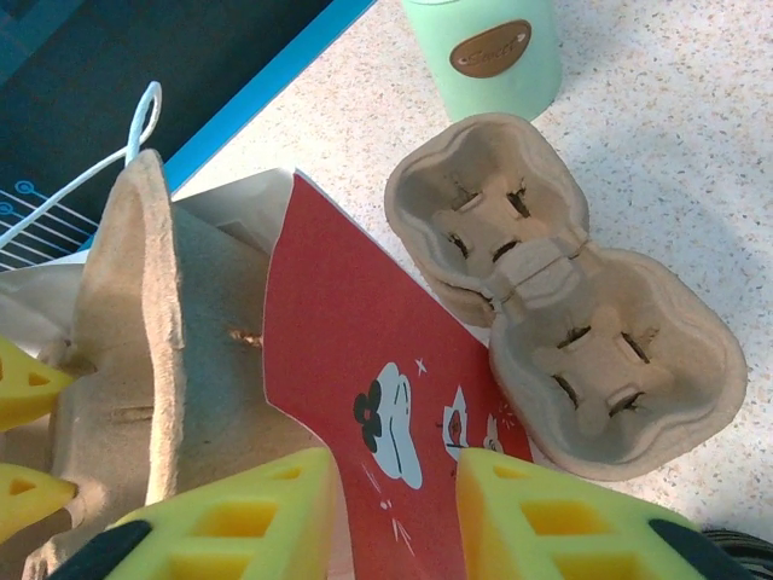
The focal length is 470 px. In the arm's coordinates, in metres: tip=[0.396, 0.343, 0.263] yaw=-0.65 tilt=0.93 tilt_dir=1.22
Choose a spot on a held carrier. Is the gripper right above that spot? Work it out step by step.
Held carrier: at (132, 351)
Where the gripper would land: (537, 492)
Gap right in the picture ≈ -0.104 m
Gap up in the picture ≈ 0.041 m
Picture right, in the arm's axes = (cos(yaw), sin(yaw)) = (cos(-0.65), sin(-0.65)) = (0.796, -0.605)
Picture up, in the arm's axes = (-sin(yaw), cos(yaw)) = (0.605, 0.796)
Move = gap right * picture right + gap up * picture up = -0.104 * (0.796, -0.605) + 0.041 * (0.605, 0.796) = (-0.058, 0.096) m
Target = tip + move = (0.396, 0.343) + (-0.058, 0.096) = (0.338, 0.439) m
Distance to move = sqrt((-0.058)^2 + 0.096^2) = 0.112 m
Lined up (within 0.02 m)? 0.112 >= 0.02, so no
